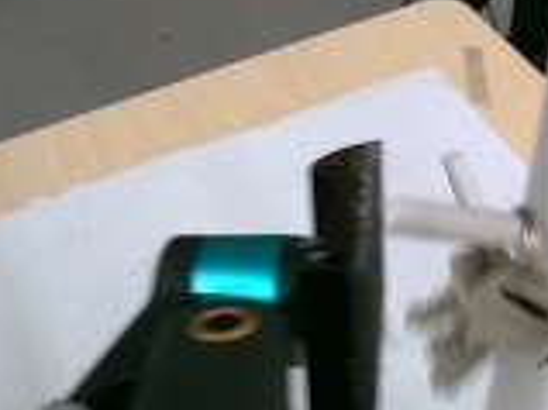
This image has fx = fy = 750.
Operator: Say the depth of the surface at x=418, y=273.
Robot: 39.0 centimetres.
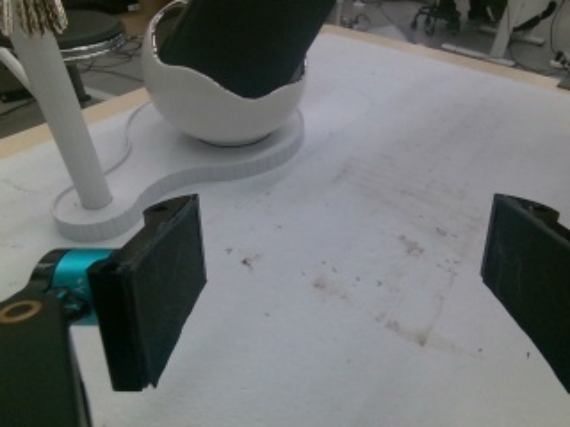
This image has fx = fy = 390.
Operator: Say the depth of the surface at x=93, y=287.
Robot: 7.2 centimetres.
